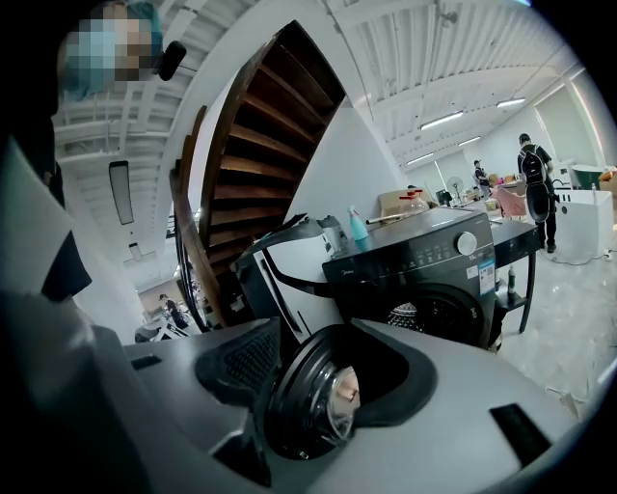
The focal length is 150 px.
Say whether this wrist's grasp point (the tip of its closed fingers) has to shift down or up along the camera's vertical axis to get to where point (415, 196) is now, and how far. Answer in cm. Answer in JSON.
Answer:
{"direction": "up", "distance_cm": 46.5}

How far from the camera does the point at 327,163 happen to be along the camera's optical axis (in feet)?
5.695

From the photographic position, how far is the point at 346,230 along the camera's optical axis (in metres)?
1.889

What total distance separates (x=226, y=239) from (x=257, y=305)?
98.6 centimetres

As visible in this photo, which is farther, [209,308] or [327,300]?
[209,308]

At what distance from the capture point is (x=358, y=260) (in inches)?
18.79

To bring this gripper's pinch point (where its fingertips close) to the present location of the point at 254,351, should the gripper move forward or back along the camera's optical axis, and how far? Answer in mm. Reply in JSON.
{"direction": "back", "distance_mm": 39}

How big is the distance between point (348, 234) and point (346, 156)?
1.015 metres

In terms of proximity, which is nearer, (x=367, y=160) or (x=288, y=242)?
(x=288, y=242)

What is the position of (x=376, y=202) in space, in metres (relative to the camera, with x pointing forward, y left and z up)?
(1.663, -0.810, 0.581)

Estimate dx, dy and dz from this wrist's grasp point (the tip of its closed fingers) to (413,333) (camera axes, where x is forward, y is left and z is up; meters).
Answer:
(-0.044, -0.062, 0.008)

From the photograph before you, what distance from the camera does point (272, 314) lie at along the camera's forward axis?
89.7cm

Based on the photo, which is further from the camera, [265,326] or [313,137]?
[313,137]

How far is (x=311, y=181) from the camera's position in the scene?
1881 mm

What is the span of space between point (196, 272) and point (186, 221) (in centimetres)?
54.7

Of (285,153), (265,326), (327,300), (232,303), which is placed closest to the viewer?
(265,326)

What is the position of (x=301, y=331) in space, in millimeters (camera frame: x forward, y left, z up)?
(845, 61, -520)

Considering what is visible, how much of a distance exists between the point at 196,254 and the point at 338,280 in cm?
146.8

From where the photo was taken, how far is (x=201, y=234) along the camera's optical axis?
1316mm

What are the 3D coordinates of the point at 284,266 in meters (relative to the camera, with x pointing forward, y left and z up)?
(0.809, 0.147, -0.100)

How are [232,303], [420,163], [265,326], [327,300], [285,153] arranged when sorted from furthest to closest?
[420,163]
[232,303]
[285,153]
[327,300]
[265,326]

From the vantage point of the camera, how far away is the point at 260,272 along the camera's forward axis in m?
0.863

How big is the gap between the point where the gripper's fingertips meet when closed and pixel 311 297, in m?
0.721

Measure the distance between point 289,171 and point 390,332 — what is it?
205.6 centimetres

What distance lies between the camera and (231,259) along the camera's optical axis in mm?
1840

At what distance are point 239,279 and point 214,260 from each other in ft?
2.912

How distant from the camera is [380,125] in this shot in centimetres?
236.6
